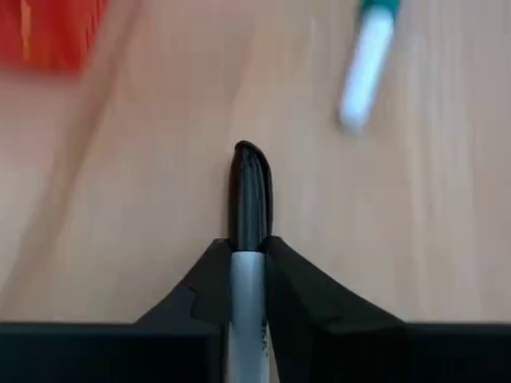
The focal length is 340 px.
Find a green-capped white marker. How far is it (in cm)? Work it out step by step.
Position in the image: (380, 33)
Endpoints: (353, 62), (383, 68)
Size in the image = √((383 − 353)² + (68 − 62)²) = 31 px
Actual size ≈ 1.1 cm
Distance = focal length × actual size / size in the image = 340 × 1.1 / 31 = 12.1 cm
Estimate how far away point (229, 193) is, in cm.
9.9
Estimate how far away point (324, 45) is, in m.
0.121
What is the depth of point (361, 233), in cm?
10.4
